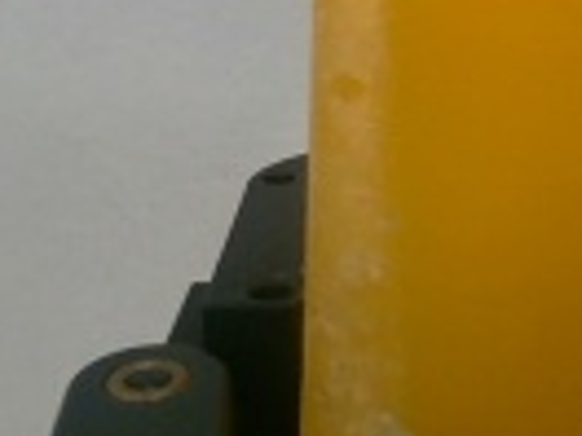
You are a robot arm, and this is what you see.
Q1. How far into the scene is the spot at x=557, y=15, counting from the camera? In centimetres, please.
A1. About 7.4 centimeters.

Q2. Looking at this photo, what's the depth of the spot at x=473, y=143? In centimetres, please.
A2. About 7.3 centimeters.

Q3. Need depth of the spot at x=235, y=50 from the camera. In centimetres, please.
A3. About 19.3 centimeters.

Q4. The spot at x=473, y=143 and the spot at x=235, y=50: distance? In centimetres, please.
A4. About 12.5 centimeters.

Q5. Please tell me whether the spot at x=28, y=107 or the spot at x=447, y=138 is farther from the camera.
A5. The spot at x=28, y=107.

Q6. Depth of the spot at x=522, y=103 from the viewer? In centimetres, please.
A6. About 7.3 centimeters.

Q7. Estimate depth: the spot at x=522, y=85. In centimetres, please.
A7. About 7.3 centimeters.

